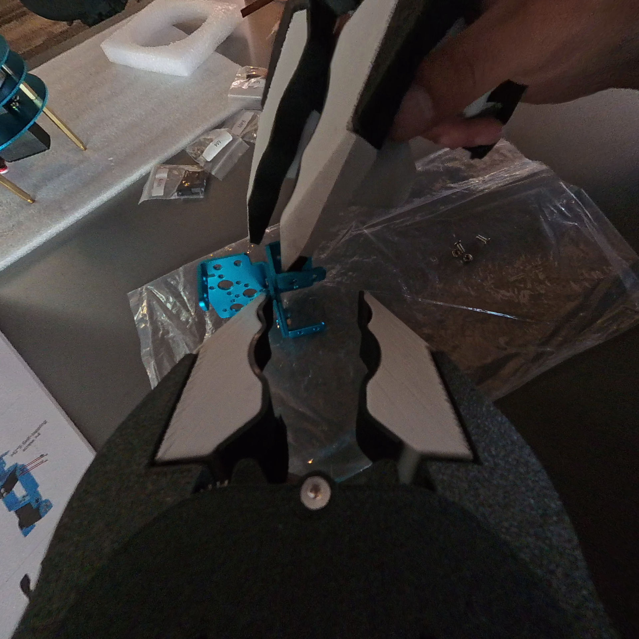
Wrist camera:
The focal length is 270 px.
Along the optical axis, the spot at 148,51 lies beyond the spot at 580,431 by 15 centimeters.
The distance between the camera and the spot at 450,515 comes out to 5 centimeters.
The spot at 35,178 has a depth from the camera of 26 centimeters.
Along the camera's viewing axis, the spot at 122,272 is 21 centimeters out.
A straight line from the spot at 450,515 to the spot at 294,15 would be 19 centimeters long.
